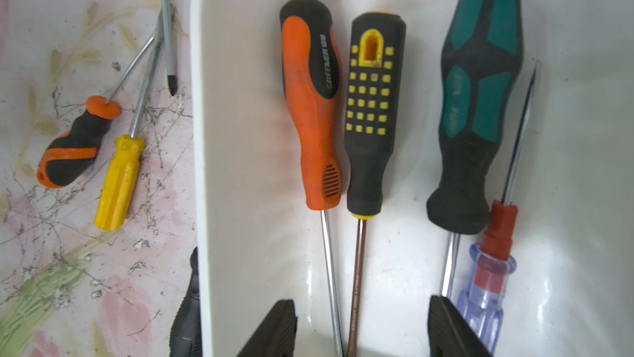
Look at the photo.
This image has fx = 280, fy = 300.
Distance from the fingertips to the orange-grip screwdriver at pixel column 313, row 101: 3.5 in.
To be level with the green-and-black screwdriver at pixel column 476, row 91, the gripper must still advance 2.1 in.
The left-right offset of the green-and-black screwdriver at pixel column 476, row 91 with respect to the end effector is 1.9 in to the right.
